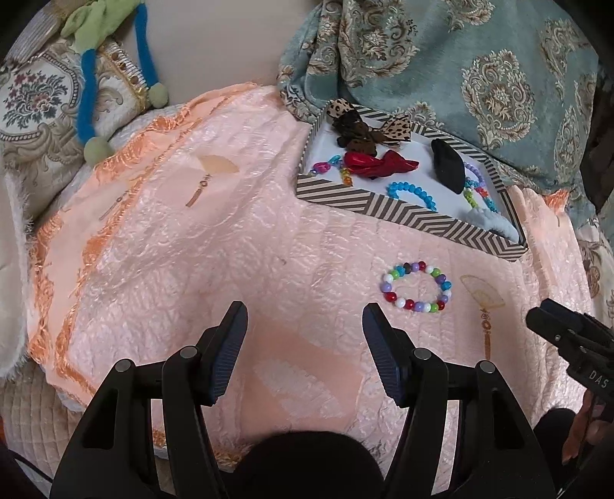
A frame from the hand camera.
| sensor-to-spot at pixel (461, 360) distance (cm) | 16.5 |
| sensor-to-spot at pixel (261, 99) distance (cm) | 38.9 |
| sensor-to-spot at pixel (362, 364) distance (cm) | 16.4 |
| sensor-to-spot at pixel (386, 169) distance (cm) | 26.4 |
